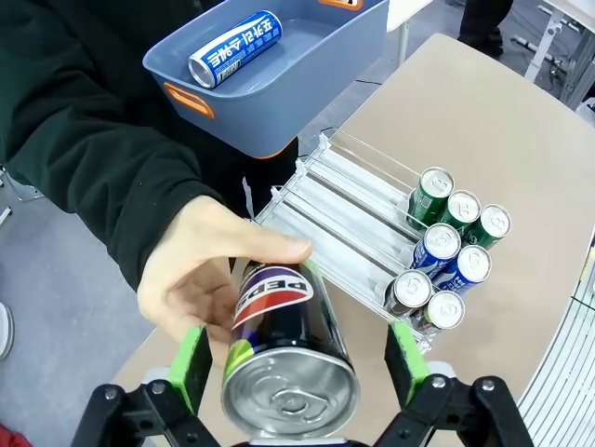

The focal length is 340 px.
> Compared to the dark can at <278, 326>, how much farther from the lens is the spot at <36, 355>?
1.312 meters
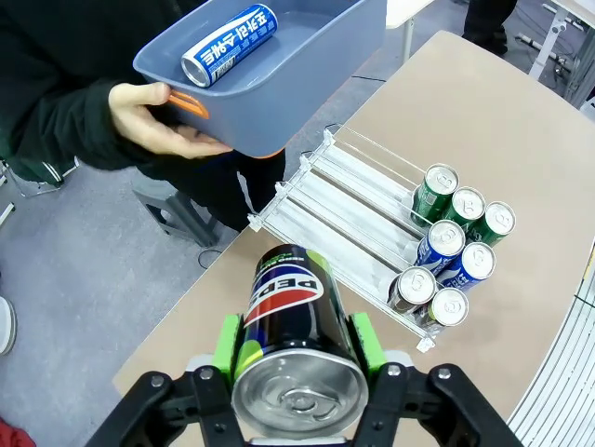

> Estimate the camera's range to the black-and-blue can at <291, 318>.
0.118 meters
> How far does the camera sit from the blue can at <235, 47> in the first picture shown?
0.374 meters
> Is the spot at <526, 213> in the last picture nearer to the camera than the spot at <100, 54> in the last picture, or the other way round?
the spot at <100, 54> in the last picture
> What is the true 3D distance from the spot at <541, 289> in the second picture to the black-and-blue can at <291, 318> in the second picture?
0.600 meters
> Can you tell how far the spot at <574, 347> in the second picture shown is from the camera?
0.533 meters
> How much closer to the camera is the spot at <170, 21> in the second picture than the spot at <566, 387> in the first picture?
0.102 meters
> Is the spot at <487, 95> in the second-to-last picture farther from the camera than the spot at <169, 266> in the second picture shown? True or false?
false
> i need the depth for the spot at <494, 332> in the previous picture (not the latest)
0.490 meters
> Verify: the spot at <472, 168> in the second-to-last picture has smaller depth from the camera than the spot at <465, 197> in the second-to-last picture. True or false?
false
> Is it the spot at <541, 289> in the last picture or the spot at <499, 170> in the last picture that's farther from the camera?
the spot at <499, 170> in the last picture
